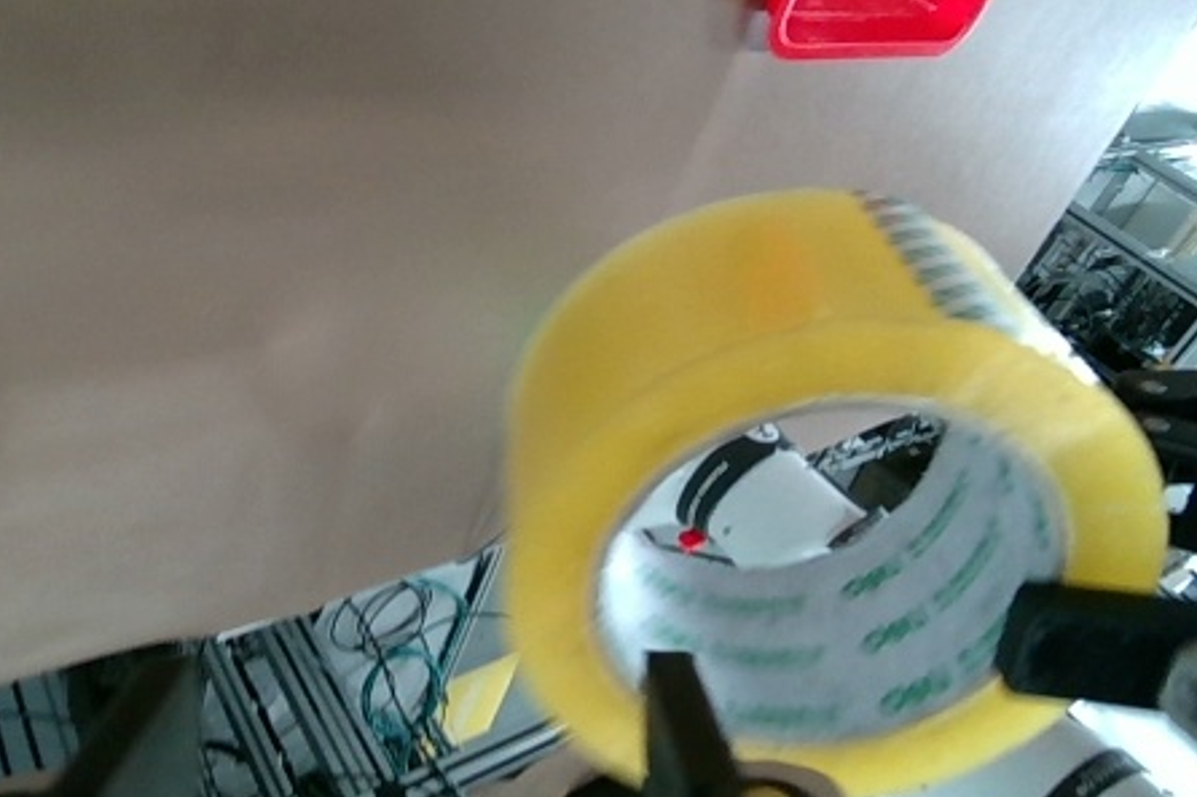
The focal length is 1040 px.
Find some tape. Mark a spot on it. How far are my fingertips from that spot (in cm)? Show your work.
Where the fingertips would meet: at (423, 694), depth: about 16.4 cm
Tape: at (798, 304), depth: about 23.2 cm
Ahead = object depth - fingertip depth = 23.2 - 16.4 = 6.8 cm
Right of the fingertips: about 7.9 cm
Down from the fingertips: about -6.2 cm
Distance = sqrt(ahead^2 + right^2 + down^2) = sqrt(6.8^2 + 7.9^2 + (-6.2)^2) = 12.1 cm
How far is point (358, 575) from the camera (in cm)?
98.6
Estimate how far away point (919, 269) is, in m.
0.24
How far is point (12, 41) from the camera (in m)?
0.50
